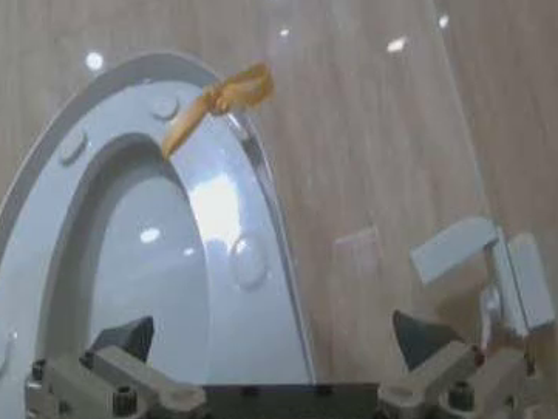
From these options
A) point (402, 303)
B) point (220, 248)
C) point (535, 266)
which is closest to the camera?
point (220, 248)

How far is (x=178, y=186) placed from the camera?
611 millimetres

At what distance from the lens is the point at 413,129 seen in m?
0.836

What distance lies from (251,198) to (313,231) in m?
0.327

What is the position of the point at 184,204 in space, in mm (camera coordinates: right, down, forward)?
(-113, -5, 601)

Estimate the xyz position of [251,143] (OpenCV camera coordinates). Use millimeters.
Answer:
(-31, -56, 558)

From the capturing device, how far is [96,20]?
3.134 feet

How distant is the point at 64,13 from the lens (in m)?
0.969

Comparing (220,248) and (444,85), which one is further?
(444,85)

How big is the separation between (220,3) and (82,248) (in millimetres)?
463

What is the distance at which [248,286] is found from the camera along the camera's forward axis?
0.495m

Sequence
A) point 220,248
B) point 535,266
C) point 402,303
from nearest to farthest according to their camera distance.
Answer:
point 220,248, point 535,266, point 402,303

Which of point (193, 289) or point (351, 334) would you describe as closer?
point (193, 289)

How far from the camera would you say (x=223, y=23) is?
3.001 feet

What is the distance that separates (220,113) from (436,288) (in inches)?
16.39

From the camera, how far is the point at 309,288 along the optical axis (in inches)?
32.92

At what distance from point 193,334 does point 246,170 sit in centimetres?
14.6

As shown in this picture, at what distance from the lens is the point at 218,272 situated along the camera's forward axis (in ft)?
1.681

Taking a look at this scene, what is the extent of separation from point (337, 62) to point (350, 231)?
0.222 m

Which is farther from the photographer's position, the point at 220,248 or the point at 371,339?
the point at 371,339

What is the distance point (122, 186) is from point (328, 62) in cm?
40.9

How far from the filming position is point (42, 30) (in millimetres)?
972

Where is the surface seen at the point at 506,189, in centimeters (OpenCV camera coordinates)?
(30.9, -2.1, 69.4)
